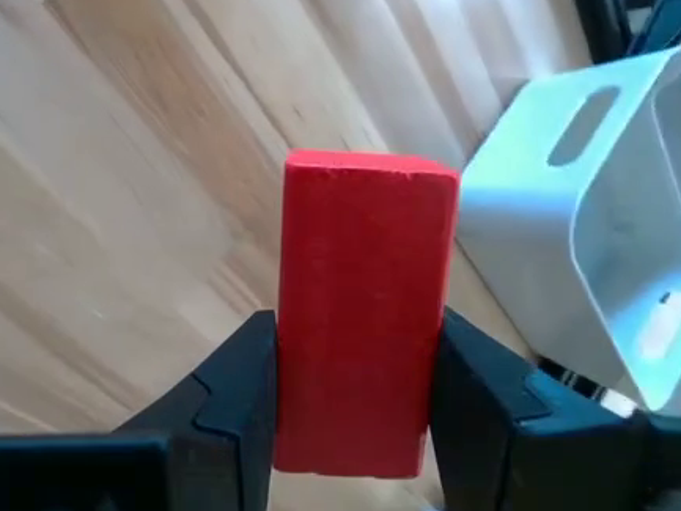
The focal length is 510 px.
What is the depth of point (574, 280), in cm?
26.3
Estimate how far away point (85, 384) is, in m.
0.206
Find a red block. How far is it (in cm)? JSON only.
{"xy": [365, 308], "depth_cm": 8.9}
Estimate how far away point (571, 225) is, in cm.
23.6
